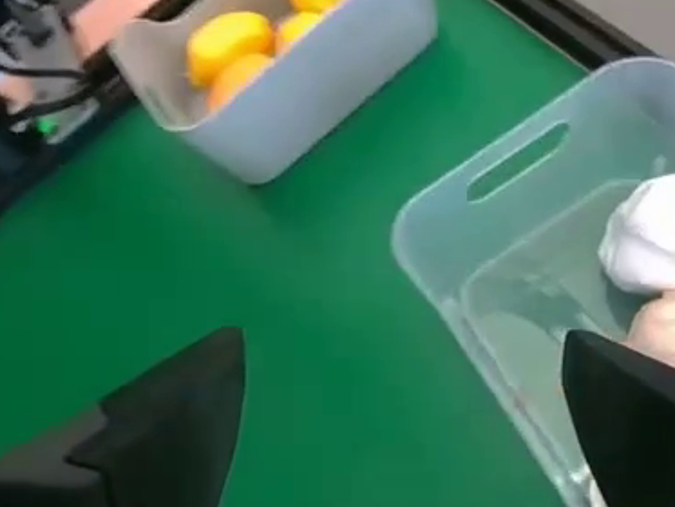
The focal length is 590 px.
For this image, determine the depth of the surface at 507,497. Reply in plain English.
Looking through the camera, the surface at 507,497 is about 27 cm away.
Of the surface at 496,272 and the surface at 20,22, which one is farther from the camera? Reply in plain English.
As for the surface at 20,22 and the surface at 496,272, the farther away is the surface at 20,22.
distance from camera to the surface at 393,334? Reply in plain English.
The distance from the camera to the surface at 393,334 is 32 cm.
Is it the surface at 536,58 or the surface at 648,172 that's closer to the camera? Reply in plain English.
Out of the surface at 536,58 and the surface at 648,172, closest to the camera is the surface at 648,172.
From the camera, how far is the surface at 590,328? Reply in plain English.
The surface at 590,328 has a depth from the camera of 28 cm.
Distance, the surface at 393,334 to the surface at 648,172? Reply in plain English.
Measured point to point, the surface at 393,334 and the surface at 648,172 are 16 cm apart.
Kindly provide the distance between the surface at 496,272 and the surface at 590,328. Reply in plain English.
As the crow flies, the surface at 496,272 to the surface at 590,328 is 5 cm.
